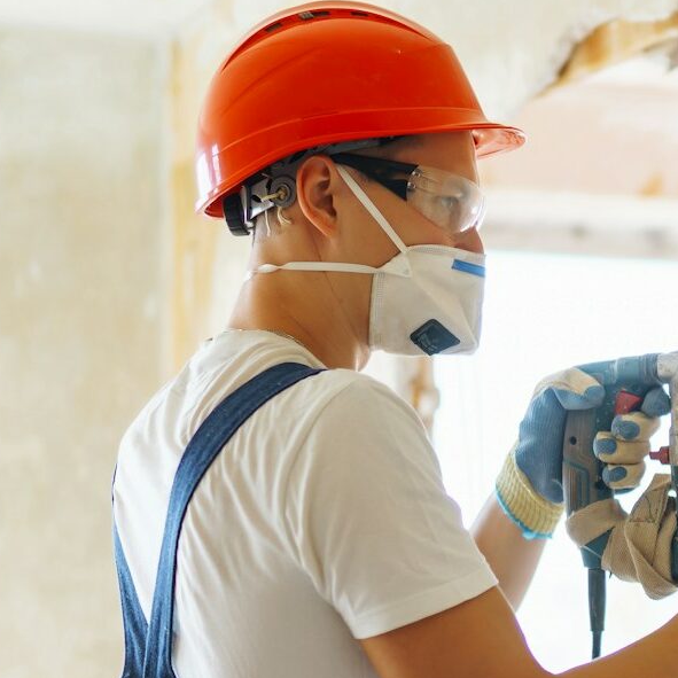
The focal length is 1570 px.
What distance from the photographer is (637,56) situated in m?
2.14

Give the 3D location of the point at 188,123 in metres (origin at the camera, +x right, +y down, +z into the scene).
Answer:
(-0.31, -0.45, 3.42)

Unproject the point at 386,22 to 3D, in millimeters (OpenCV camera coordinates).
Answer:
(42, -272, 1392)

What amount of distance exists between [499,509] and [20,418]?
6.46ft

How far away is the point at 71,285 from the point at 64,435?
0.32 meters

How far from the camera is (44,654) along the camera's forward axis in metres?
3.30

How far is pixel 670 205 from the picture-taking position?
3818mm

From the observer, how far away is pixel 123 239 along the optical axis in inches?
137

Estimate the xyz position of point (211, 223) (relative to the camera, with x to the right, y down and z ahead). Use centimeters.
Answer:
(-26, -23, 329)

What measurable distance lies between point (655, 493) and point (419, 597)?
1.54 ft

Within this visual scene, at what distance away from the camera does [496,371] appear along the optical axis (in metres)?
3.39

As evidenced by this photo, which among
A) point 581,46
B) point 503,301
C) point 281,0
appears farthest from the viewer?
point 503,301

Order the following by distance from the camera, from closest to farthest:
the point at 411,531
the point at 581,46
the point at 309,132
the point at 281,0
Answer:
the point at 411,531, the point at 309,132, the point at 581,46, the point at 281,0

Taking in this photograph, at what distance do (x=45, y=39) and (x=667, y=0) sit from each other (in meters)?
1.85

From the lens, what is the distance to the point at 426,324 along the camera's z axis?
52.8 inches

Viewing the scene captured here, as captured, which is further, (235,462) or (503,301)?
(503,301)

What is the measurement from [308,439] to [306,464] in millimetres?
18

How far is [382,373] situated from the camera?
2.76 metres

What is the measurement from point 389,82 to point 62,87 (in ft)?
7.46

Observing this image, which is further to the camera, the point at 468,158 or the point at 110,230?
the point at 110,230

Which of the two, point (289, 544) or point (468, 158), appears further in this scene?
point (468, 158)

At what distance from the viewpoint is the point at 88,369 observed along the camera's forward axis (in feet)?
11.2

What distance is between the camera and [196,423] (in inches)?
46.9
